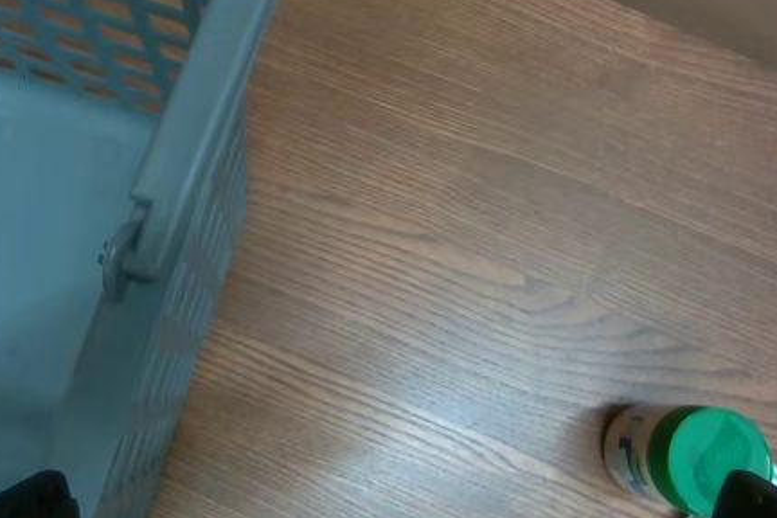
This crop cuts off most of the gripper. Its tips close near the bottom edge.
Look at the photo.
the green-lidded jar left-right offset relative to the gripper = right by 15.6 centimetres
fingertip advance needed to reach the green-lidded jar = 15.7 centimetres
